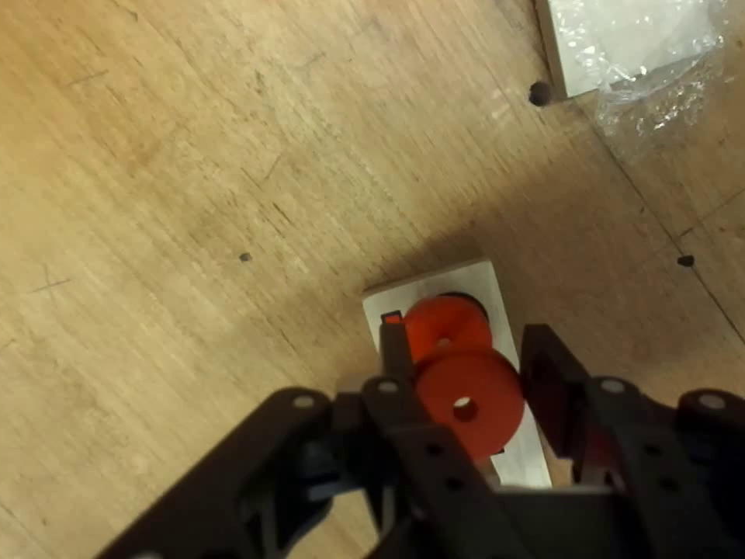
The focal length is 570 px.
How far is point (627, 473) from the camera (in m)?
0.091
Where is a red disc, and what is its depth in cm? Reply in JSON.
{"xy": [466, 379], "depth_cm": 15.8}
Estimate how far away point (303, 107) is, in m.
0.222
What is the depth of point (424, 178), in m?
0.226
